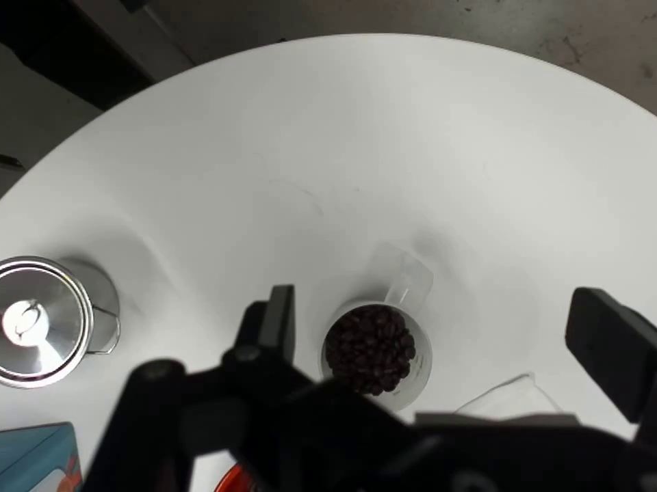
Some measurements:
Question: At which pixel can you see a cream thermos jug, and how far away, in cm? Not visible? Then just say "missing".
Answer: missing

Question: How far from the camera would you say the spot at (499,189) is?
Answer: Around 45.6 cm.

Question: Which lies at a shorter distance from the camera: the spot at (184,174) or the lidded silver pot? Not visible? Then just say "missing".
Answer: The lidded silver pot.

